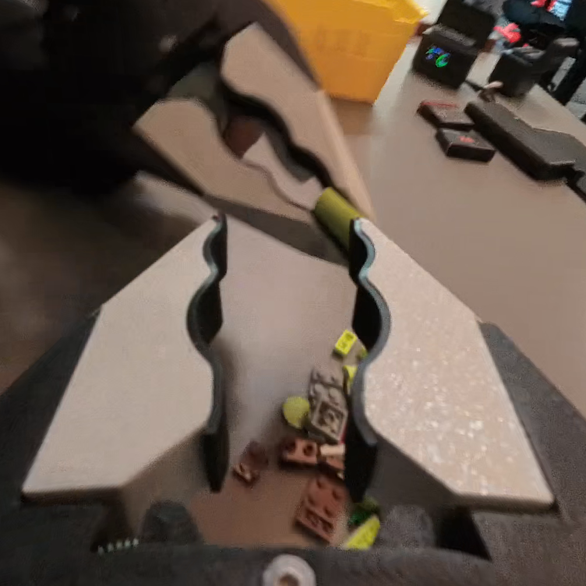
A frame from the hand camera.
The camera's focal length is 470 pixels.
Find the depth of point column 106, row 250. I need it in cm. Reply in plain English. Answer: Around 26.7 centimetres.
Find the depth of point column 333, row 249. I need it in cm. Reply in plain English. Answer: Around 18.1 centimetres.
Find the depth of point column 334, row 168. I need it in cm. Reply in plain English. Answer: Around 17.8 centimetres.
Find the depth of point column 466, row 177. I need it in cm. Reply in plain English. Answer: Around 45.6 centimetres.
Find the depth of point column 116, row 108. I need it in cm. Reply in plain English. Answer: Around 18.3 centimetres.
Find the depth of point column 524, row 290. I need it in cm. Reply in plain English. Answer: Around 35.6 centimetres.
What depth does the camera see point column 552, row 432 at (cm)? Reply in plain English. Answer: Its depth is about 7.3 centimetres.
